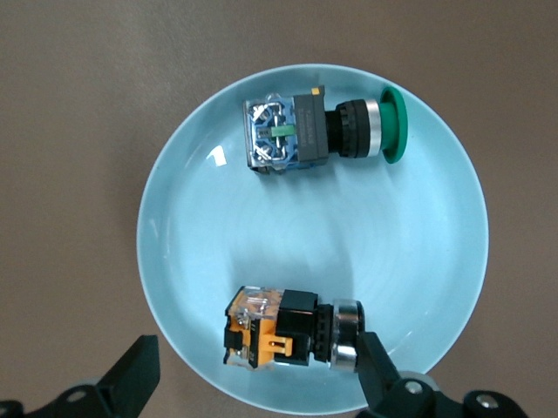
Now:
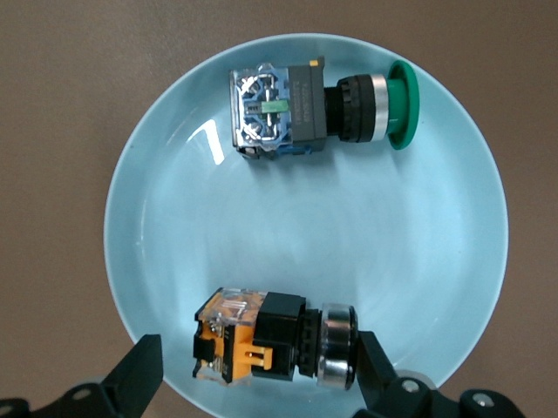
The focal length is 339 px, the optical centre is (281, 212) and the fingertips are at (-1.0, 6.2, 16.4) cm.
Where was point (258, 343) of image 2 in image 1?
[280, 334]
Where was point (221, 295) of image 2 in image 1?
[244, 293]
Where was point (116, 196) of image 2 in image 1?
[146, 210]
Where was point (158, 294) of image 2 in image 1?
[183, 293]
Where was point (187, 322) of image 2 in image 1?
[208, 317]
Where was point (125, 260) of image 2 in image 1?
[155, 265]
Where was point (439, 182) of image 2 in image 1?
[428, 189]
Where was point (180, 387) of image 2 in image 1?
[207, 374]
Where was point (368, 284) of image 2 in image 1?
[368, 280]
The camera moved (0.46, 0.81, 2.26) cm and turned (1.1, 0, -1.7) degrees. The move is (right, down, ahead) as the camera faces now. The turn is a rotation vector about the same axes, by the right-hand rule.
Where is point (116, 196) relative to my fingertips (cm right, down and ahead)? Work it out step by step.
Same point in image 1: (146, 210)
Lens distortion: small
Without the rotation = (146, 210) rotated by (-1.1, 0, 1.7) degrees = (146, 213)
Shift in x = 146 - 116 = 30 px
Pixels from centre = 146 - 281 = -135 px
Depth = (focal length × move right - pixels from centre × move ahead) / shift = (339 × 0.46 - (-135) × 2.26) / 30 = (155.94 - (-305.1)) / 30 = 461.04 / 30 = 15.4 cm
Right of the camera = (x - centre x) × depth / focal length = (116 - 281) × 15.4 / 339 = -7.5 cm
Down from the camera = (y - centre y) × depth / focal length = (196 - 212) × 15.4 / 339 = -0.7 cm
Offset = (right, down, depth) - fingertips = (-7.5, -0.7, 15.4) - (-1.0, 6.2, 16.4) = (-6.5, -6.9, -1.0) cm
Between the fingers? no
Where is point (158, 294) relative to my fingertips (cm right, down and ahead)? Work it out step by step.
Same point in image 1: (183, 293)
Lens distortion: small
Without the rotation = (183, 293) rotated by (-1.1, 0, 1.7) degrees = (180, 297)
Shift in x = 180 - 158 = 22 px
Pixels from centre = 180 - 281 = -101 px
Depth = (focal length × move right - pixels from centre × move ahead) / shift = (339 × 0.46 - (-101) × 2.26) / 22 = (155.94 - (-228.26)) / 22 = 384.2 / 22 = 17.5 cm
Right of the camera = (x - centre x) × depth / focal length = (158 - 281) × 17.5 / 339 = -6.3 cm
Down from the camera = (y - centre y) × depth / focal length = (294 - 212) × 17.5 / 339 = 4.2 cm
Offset = (right, down, depth) - fingertips = (-6.3, 4.2, 17.5) - (-1.0, 6.2, 16.4) = (-5.3, -2.0, 1.1) cm
Between the fingers? no
